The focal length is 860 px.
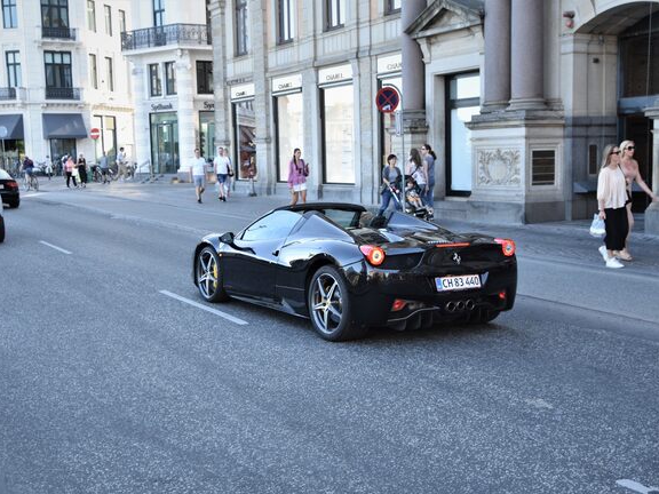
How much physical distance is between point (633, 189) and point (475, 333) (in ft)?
39.0

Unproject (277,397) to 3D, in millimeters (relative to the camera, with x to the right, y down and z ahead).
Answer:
(-363, 1051, 6032)

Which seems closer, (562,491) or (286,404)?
(562,491)

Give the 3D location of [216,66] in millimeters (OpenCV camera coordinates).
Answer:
(-4672, -7472, 35840)

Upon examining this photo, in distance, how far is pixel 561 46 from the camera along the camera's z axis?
18.4 m

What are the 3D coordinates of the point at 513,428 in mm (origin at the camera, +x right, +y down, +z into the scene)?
(1122, 1108, 5260)

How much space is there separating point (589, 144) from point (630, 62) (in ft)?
6.57

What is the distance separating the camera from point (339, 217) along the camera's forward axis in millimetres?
8617

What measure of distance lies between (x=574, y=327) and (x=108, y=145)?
6406 cm

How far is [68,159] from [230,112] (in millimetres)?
14008

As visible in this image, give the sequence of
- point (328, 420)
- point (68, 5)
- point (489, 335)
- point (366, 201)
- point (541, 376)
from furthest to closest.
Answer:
point (68, 5) > point (366, 201) > point (489, 335) > point (541, 376) > point (328, 420)

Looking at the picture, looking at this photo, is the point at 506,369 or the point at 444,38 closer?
the point at 506,369

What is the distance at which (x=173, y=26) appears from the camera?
162ft

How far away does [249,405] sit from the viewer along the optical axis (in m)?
5.85

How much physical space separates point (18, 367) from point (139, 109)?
1878 inches

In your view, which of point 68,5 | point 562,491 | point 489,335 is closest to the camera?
point 562,491

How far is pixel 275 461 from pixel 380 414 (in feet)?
3.41

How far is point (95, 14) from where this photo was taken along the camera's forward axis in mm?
68162

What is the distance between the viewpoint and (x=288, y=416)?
5582 mm

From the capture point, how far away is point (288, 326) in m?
8.52

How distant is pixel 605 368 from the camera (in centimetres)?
672

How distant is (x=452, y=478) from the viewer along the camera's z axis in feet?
14.7

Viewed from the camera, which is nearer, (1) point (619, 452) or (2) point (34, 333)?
(1) point (619, 452)
